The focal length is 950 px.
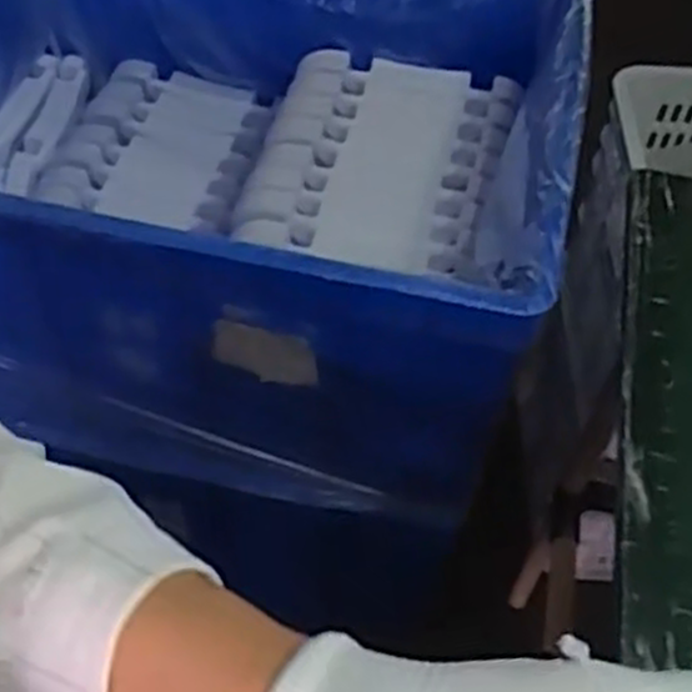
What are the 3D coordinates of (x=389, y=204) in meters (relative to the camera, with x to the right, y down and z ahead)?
(0.044, -0.147, 0.968)

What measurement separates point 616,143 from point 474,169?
0.853 feet

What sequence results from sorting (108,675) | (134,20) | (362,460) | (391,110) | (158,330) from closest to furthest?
(108,675) → (158,330) → (362,460) → (391,110) → (134,20)

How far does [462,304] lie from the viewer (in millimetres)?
696

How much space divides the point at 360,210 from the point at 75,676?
72.3 centimetres

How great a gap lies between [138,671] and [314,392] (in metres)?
0.61

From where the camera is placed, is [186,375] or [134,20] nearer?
[186,375]

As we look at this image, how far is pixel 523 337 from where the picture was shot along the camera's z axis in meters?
0.72

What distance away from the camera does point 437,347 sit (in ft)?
2.48

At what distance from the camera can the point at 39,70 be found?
4.076ft

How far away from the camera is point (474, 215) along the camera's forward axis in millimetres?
953

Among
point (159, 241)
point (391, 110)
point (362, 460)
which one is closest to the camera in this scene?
point (159, 241)

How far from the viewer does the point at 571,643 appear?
0.26 m

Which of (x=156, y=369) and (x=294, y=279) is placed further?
(x=156, y=369)

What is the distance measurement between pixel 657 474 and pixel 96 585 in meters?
0.41

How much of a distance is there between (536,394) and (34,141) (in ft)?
2.73

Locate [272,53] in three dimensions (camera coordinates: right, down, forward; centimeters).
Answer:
(-8.8, -35.2, 112.0)

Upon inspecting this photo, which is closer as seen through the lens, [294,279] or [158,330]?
[294,279]

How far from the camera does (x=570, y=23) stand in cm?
92.4

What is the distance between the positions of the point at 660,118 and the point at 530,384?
495mm

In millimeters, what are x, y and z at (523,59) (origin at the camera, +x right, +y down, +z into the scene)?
(202, -328, 1071)

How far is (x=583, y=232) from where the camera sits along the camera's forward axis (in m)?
1.23

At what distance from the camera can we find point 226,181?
114.5 cm
